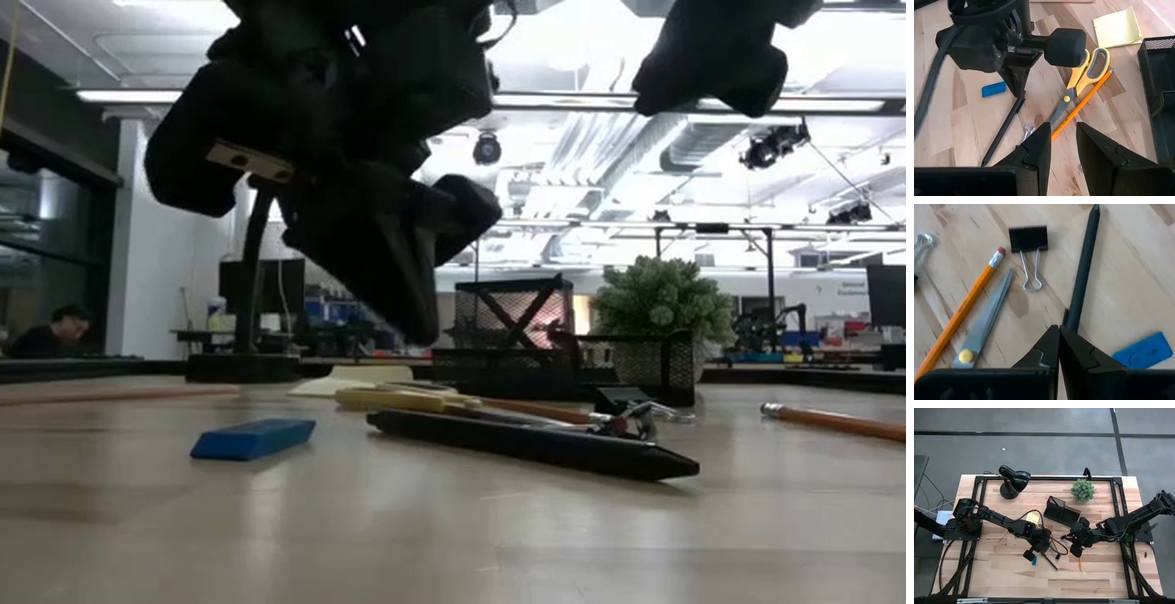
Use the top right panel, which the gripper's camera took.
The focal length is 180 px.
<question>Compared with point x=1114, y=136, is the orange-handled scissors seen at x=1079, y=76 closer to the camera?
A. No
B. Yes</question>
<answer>A. No</answer>
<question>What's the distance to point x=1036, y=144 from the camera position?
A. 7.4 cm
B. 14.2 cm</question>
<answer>A. 7.4 cm</answer>
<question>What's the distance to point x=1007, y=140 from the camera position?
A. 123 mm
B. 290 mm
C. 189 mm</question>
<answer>B. 290 mm</answer>
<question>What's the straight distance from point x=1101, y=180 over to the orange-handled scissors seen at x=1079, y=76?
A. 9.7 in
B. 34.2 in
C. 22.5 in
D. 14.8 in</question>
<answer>A. 9.7 in</answer>
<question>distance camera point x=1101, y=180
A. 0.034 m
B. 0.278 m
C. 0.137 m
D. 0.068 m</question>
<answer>D. 0.068 m</answer>
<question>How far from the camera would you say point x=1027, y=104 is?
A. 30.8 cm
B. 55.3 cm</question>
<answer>A. 30.8 cm</answer>
